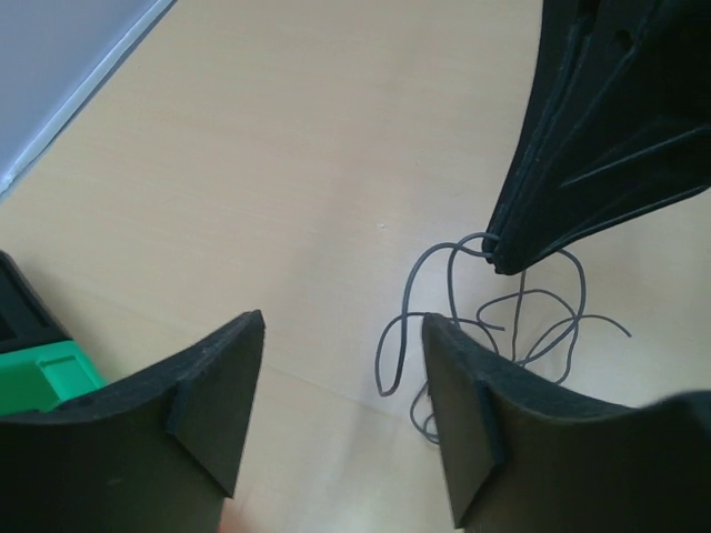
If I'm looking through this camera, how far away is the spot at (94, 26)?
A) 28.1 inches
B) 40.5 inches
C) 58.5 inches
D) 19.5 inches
D
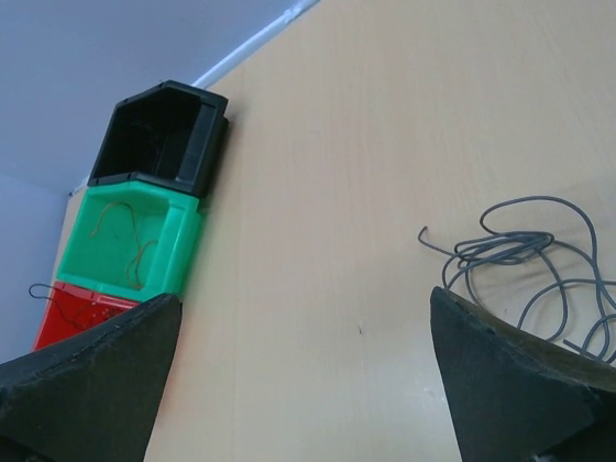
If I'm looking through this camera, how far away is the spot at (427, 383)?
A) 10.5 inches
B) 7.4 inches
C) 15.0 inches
A
